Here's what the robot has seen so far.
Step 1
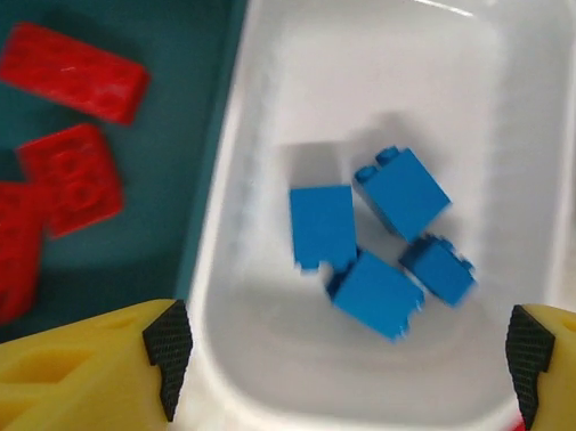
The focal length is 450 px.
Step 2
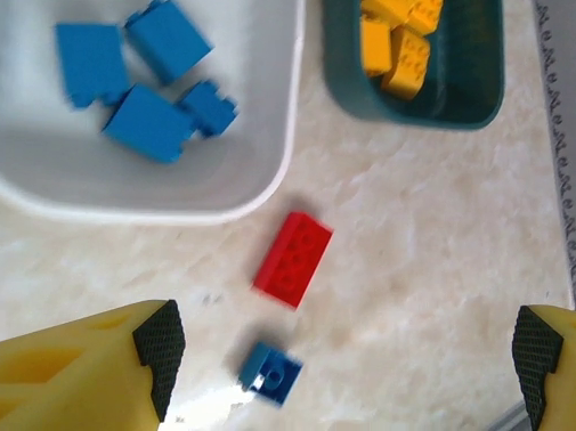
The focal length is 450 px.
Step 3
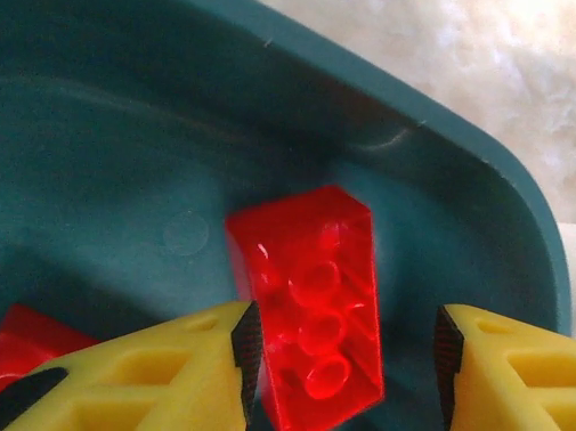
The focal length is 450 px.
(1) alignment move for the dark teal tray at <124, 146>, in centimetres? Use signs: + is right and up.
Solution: [-5.7, +2.5]
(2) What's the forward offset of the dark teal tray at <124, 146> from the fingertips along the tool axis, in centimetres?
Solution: 3.5
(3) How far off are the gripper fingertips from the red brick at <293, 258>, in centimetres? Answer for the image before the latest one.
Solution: 23.5
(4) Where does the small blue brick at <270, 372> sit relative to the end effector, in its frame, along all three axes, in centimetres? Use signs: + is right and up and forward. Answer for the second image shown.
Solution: [-5.3, -19.3, +14.2]
